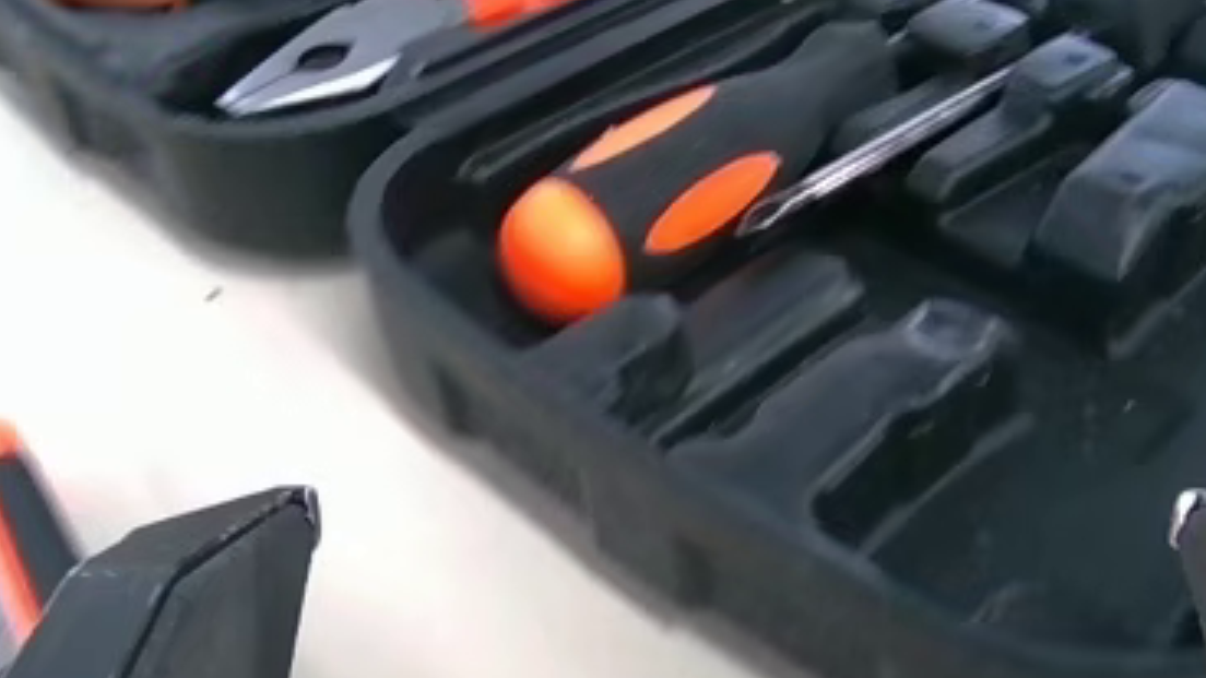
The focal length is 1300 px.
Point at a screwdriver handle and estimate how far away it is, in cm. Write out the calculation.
Pixel: (650, 201)
Opposite edges: (659, 106), (736, 216)
Span in pixels = sqrt((736 - 659)^2 + (216 - 106)^2) = 134 px
Real span: about 2.2 cm
Depth = focal length * real span / span in pixels = 1300 * 2.2 / 134 = 21.3 cm
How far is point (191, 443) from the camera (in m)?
0.198
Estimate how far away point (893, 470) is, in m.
0.166
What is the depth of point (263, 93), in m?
0.222
